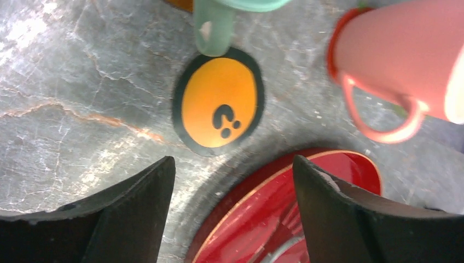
What's the left-right separation from the fingertips to the orange cup (mm)? A rough figure will do. Leave out the unit. Positive means right. -> 115
How far is it, along the gripper's heading, from the fingertips to the orange cup (mm)? A rough figure will do. Leave out the unit. -> 66
